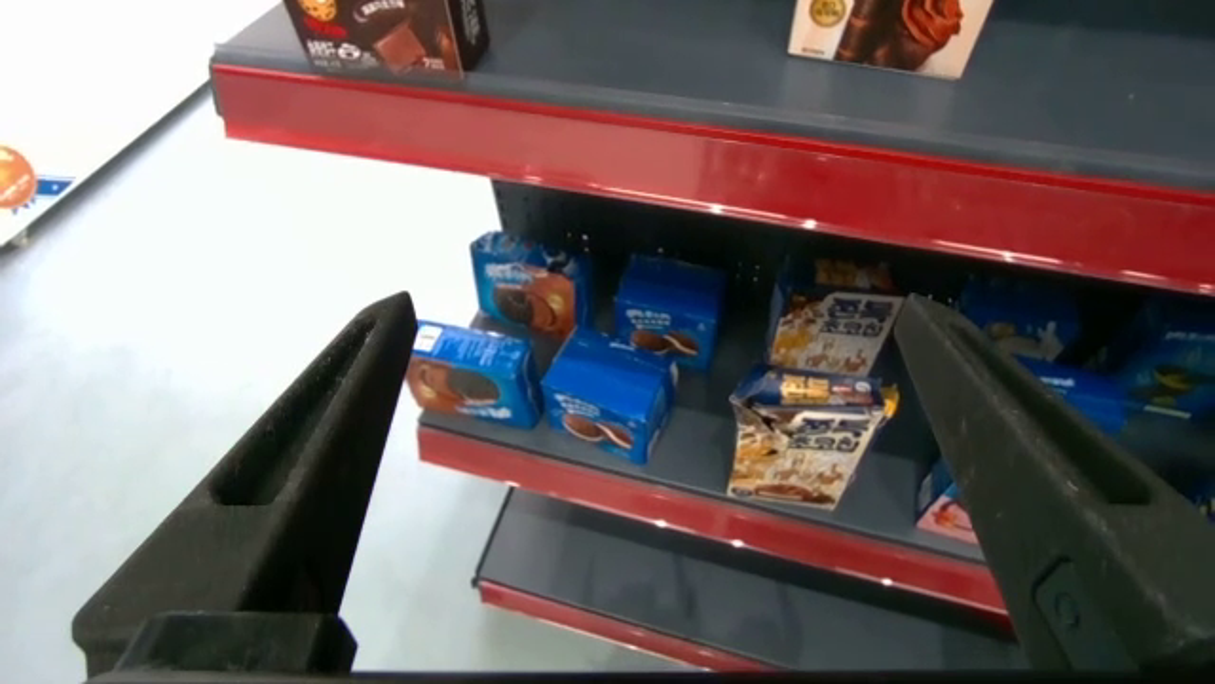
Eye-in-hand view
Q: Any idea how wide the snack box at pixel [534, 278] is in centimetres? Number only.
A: 9.7
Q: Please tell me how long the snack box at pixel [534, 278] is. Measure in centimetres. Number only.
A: 13.9
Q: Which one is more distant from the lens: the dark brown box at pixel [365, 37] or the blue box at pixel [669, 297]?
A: blue box
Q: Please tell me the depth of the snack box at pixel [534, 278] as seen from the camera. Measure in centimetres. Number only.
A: 67.8
